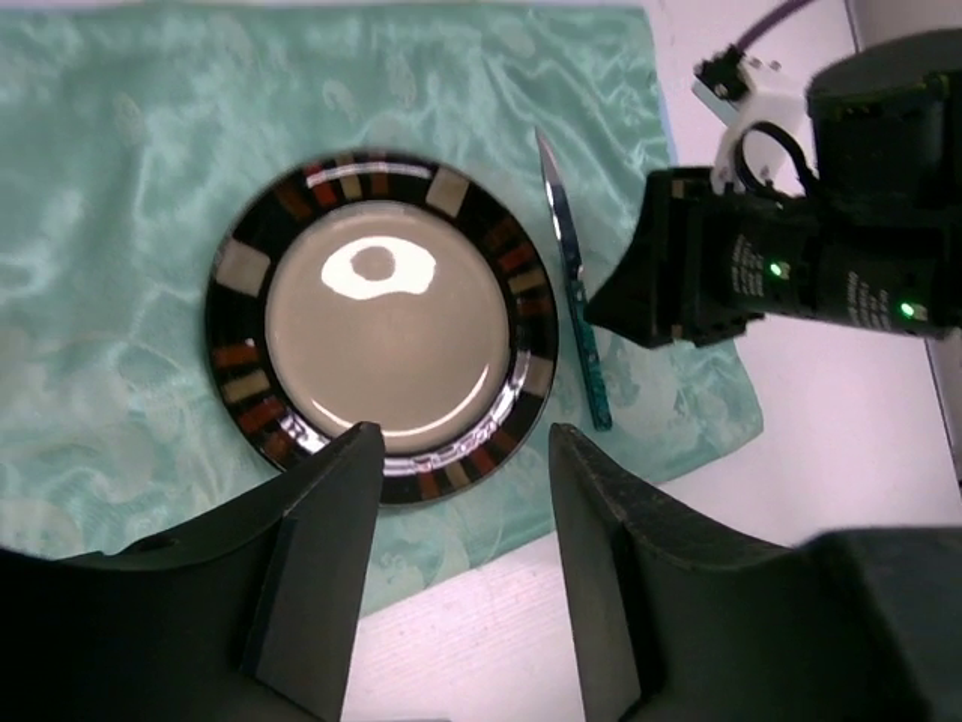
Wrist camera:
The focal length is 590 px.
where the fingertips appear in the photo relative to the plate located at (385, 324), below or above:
below
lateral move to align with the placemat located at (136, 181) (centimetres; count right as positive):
-18.8
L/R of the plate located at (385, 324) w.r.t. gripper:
left
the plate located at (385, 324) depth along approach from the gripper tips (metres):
0.178
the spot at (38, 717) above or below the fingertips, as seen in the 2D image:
below
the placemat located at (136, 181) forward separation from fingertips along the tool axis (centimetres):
20.5
